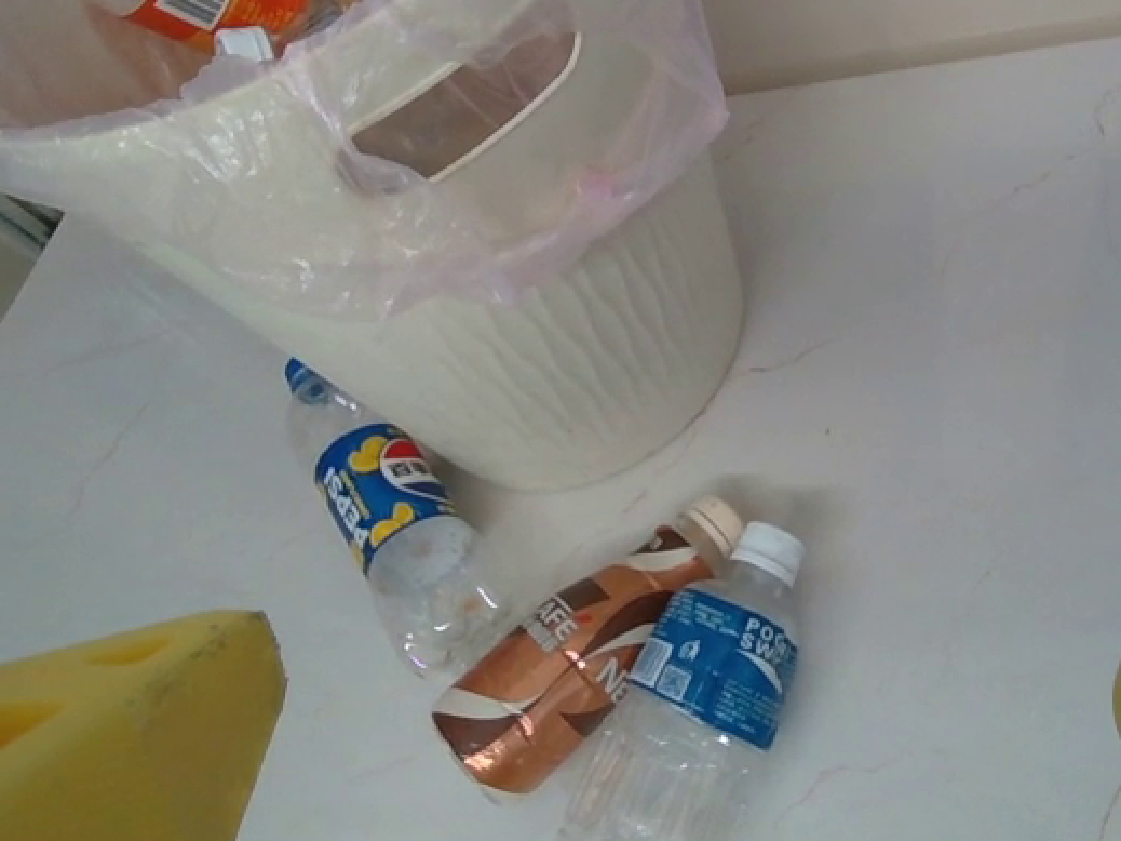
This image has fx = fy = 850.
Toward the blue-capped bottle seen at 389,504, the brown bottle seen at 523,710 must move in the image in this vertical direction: up.
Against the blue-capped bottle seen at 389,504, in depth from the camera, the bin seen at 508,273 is closer.
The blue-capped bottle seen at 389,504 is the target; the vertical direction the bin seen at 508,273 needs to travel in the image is down.
